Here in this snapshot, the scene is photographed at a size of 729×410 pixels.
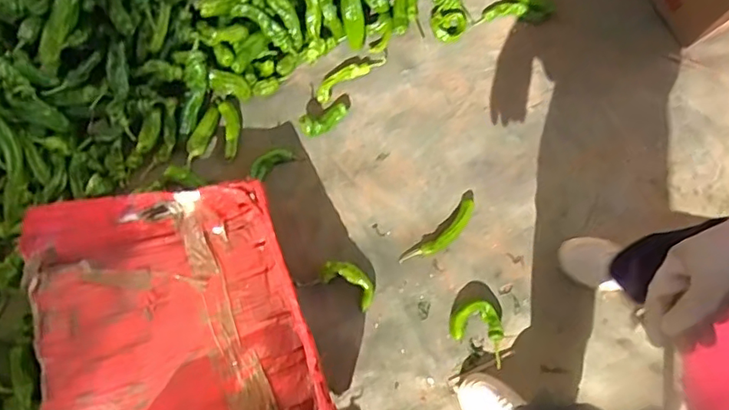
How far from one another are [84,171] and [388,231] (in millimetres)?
668

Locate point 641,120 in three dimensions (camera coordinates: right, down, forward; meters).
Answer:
(0.634, -0.194, 1.228)

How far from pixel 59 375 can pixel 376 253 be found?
2.074 ft

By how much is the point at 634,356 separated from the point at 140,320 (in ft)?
3.199

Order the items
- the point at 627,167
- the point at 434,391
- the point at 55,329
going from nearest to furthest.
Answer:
the point at 55,329 → the point at 434,391 → the point at 627,167

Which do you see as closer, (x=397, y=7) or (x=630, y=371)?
(x=630, y=371)

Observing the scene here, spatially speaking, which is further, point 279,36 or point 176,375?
point 279,36

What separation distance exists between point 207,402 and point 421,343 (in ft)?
1.422

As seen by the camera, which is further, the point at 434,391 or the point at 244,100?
the point at 244,100

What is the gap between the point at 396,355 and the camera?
1.104m

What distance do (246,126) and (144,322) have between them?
48.3cm

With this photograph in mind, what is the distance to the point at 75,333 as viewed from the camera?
993mm

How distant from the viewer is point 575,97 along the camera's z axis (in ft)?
4.079

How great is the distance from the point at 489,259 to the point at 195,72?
29.09 inches

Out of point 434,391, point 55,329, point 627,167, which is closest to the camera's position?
point 55,329

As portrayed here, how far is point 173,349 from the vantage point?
103.1cm

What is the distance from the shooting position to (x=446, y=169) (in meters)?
1.206

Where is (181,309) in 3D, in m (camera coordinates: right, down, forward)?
(-0.364, 0.207, 1.068)

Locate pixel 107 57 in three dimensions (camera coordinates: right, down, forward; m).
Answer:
(-0.554, -0.318, 1.156)

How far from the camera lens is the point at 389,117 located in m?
1.252

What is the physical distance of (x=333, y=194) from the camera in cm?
120.6

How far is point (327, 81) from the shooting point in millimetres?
1247

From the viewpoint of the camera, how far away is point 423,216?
3.879ft
